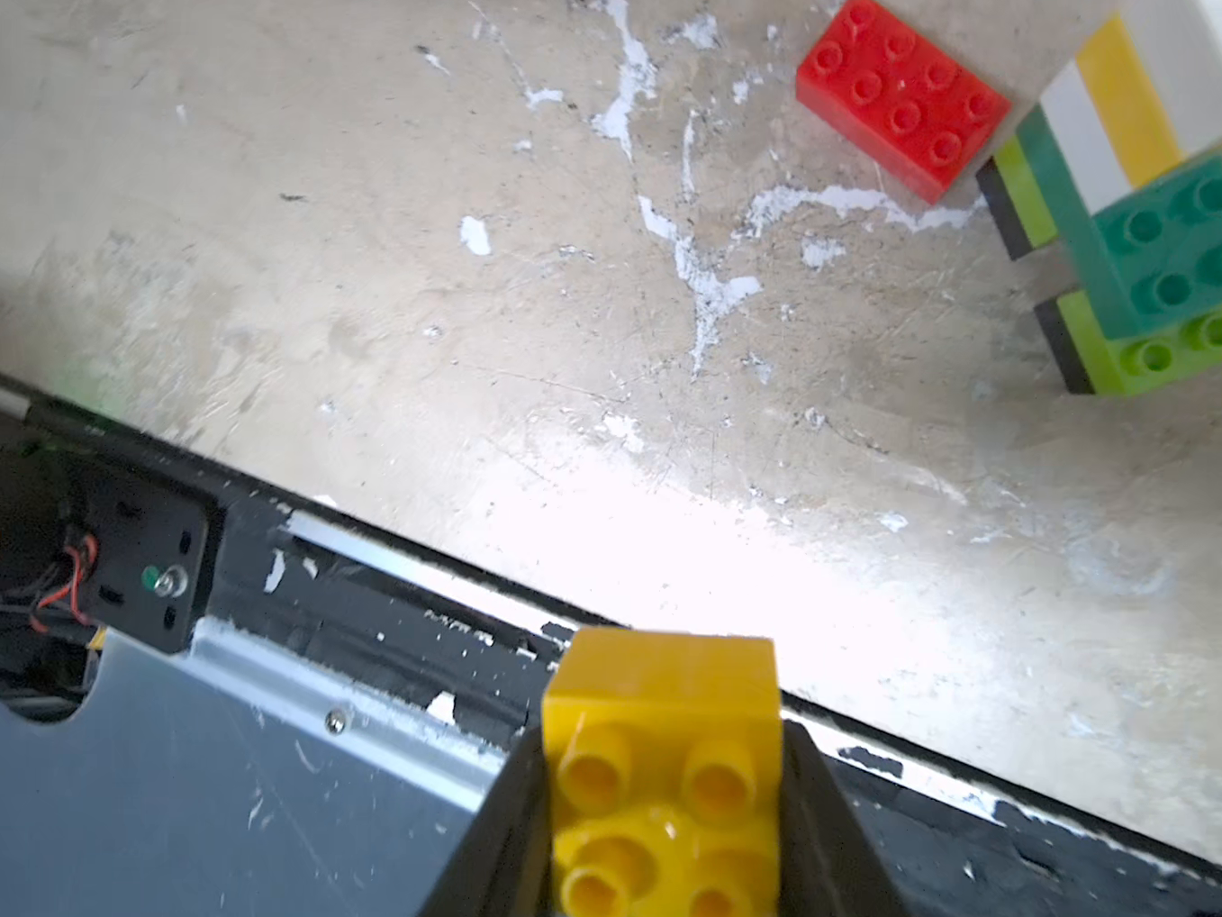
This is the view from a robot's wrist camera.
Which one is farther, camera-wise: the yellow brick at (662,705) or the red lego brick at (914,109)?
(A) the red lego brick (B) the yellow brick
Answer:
(A)
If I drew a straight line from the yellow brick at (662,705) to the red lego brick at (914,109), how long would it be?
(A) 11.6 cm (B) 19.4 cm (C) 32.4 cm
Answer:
(B)
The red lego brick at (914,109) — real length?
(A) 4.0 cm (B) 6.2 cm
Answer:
(B)
